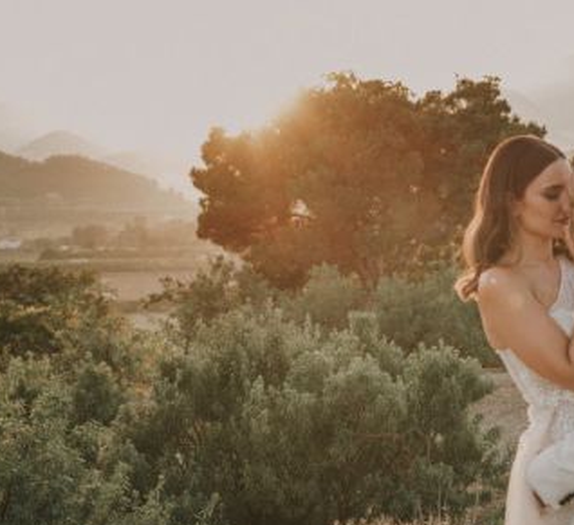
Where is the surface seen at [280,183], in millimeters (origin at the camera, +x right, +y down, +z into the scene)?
(-163, -2609, 33531)

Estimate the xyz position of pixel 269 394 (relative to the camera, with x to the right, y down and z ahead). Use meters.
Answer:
(-0.19, 1.48, 11.01)

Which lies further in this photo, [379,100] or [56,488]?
[379,100]

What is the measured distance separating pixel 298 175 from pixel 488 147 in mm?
6558

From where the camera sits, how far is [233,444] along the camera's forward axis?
10.5 meters

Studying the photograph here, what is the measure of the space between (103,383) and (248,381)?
2.49 metres

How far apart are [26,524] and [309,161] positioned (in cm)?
2618

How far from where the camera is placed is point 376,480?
1008 cm

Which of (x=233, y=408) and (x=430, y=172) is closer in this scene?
(x=233, y=408)

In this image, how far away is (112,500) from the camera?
7.92 m

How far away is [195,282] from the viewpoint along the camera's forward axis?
2864 cm

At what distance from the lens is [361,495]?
1001cm

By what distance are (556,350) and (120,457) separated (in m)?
7.51

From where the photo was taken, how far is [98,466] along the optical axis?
10.3 metres

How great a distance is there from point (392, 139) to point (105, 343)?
1931cm

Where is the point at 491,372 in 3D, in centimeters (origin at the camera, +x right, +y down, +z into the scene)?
(537, 287, 2528)

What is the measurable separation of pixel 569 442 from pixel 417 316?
871 inches

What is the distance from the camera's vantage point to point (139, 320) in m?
46.0

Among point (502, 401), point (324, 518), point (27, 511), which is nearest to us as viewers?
point (27, 511)

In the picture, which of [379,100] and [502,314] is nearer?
[502,314]

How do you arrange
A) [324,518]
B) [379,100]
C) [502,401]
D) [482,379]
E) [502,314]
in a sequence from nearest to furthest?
[502,314]
[324,518]
[482,379]
[502,401]
[379,100]

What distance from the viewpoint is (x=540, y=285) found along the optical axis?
365cm

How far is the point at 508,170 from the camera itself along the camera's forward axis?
372 cm
